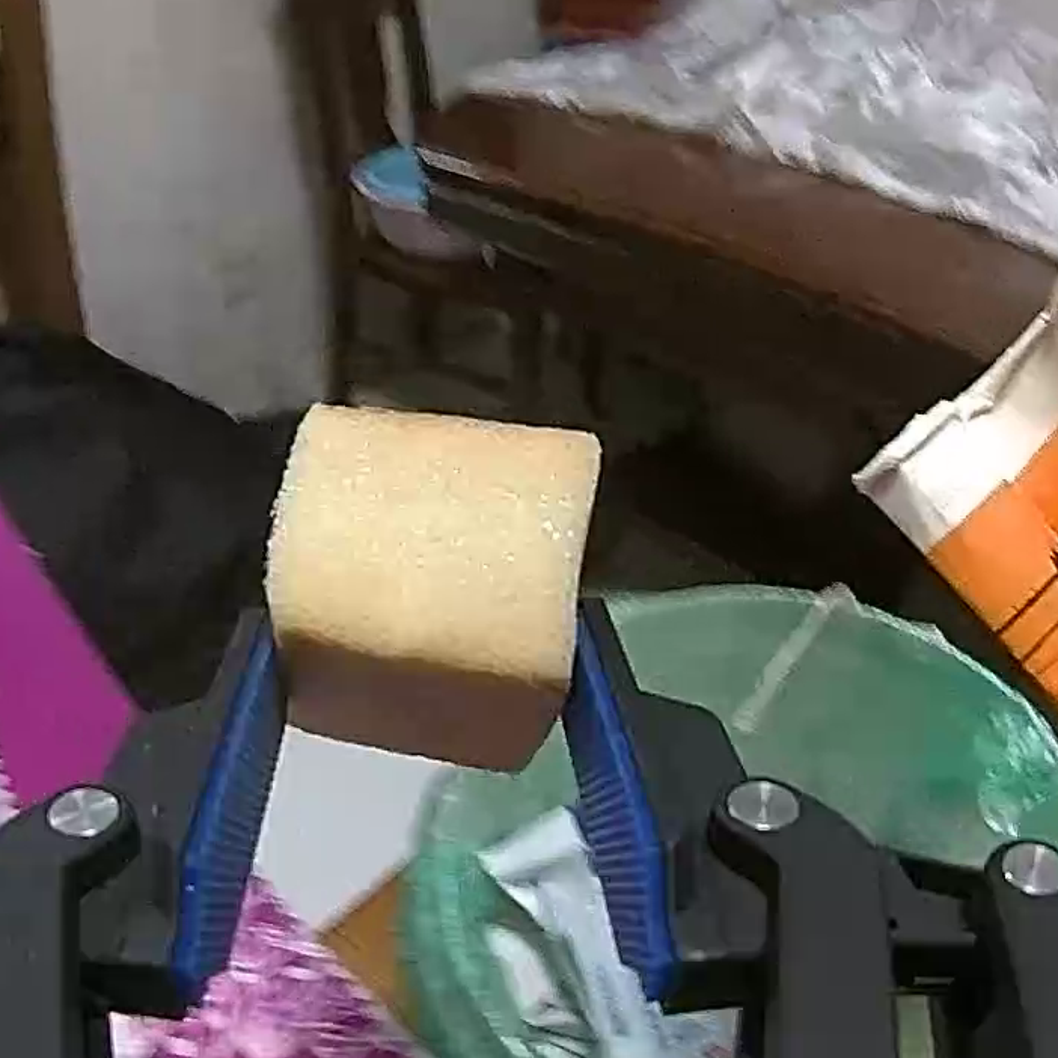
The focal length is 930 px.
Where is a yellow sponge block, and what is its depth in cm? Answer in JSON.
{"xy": [430, 544], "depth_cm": 11.5}
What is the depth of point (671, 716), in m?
0.095
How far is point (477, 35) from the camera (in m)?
1.896
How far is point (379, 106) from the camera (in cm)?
166.5
